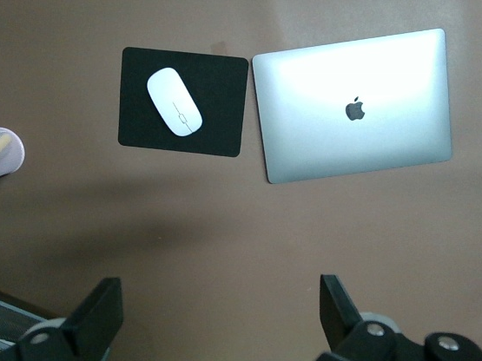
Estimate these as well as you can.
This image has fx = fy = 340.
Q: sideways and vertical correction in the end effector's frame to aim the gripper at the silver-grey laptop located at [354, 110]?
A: 7.4 inches right / 4.0 inches up.
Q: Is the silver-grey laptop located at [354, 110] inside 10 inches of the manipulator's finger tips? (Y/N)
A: N.
